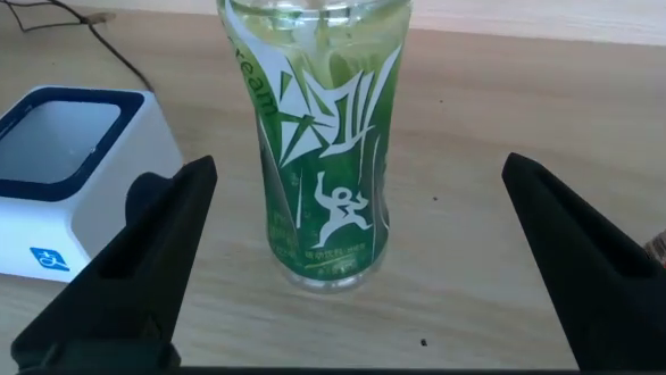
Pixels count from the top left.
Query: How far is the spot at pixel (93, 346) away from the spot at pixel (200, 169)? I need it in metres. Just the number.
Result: 0.058
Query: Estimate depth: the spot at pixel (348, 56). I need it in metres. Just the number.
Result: 0.118
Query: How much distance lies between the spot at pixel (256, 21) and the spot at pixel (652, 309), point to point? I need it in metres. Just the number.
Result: 0.118
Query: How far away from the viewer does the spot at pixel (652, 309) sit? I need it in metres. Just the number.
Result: 0.068
